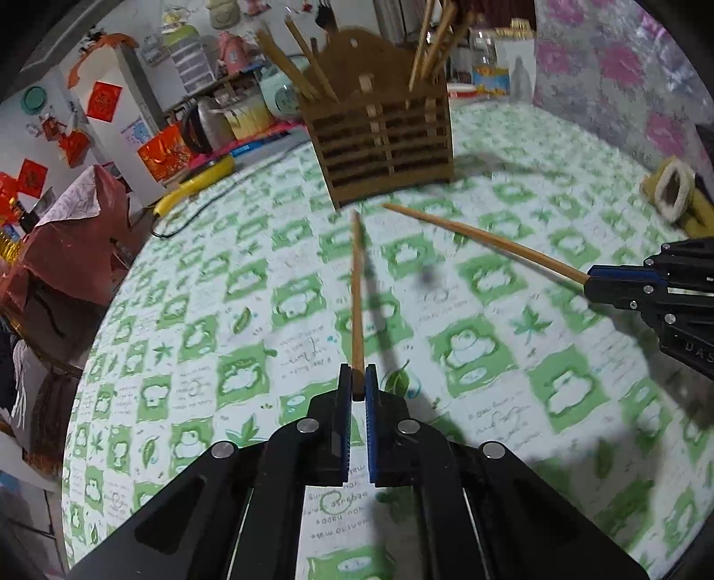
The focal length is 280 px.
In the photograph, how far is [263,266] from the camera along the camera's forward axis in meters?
0.24

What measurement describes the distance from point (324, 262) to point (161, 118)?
2.45 metres

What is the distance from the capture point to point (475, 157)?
1.007 feet

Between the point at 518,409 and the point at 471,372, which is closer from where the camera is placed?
the point at 518,409

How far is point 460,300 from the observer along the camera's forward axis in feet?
0.57

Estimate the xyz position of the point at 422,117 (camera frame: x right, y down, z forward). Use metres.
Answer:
(0.064, -0.186, 0.222)

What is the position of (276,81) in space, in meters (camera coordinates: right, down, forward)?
(-0.245, -0.667, 0.592)

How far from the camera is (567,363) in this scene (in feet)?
0.41

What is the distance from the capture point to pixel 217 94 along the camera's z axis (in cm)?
131.6

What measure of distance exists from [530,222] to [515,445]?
0.19m

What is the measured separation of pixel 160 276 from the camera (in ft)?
0.96

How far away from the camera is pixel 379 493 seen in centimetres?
10.9

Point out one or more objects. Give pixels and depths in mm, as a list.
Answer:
- wooden holder (383,142): 236 mm
- tablecloth (491,357): 143 mm

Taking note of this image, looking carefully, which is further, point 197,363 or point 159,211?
point 159,211

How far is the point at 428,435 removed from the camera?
75 millimetres

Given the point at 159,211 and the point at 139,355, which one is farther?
the point at 159,211

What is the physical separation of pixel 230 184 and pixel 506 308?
51.0 centimetres

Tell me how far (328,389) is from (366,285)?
8.1 cm
